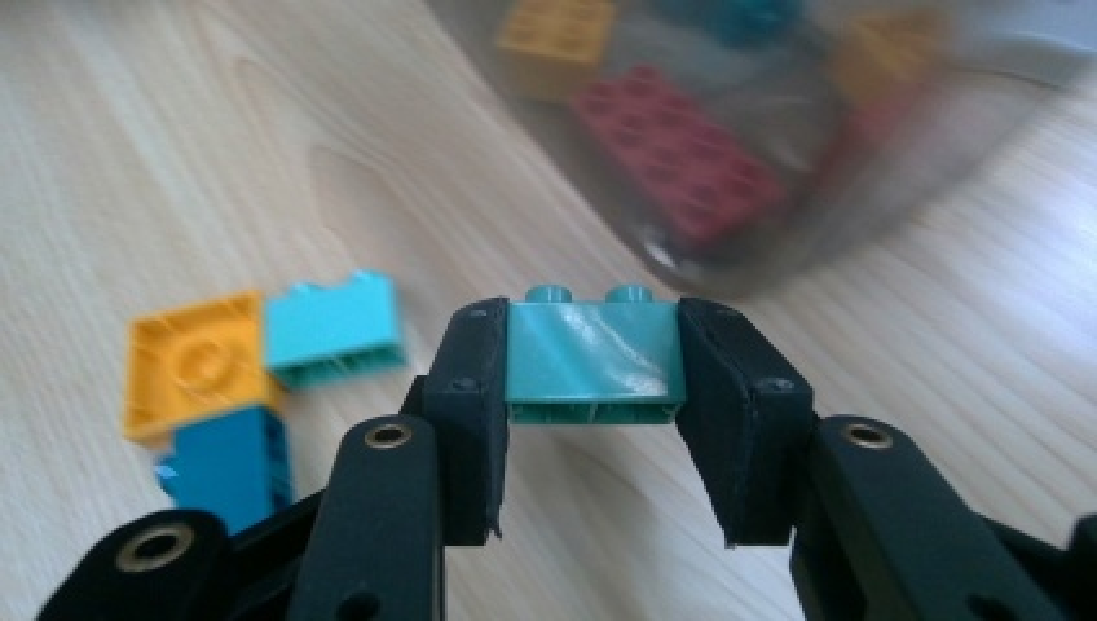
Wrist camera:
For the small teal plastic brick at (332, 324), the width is 0.02m.
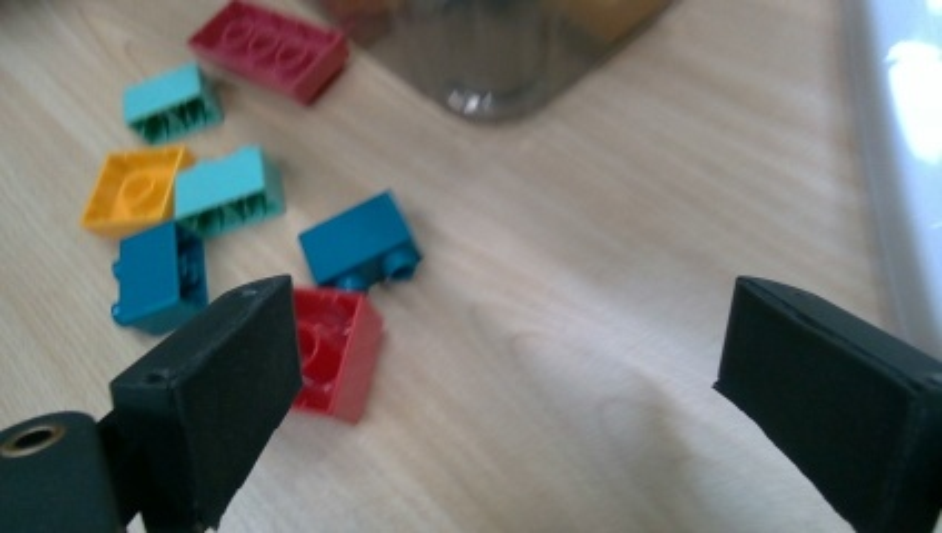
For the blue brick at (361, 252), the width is 0.03m.
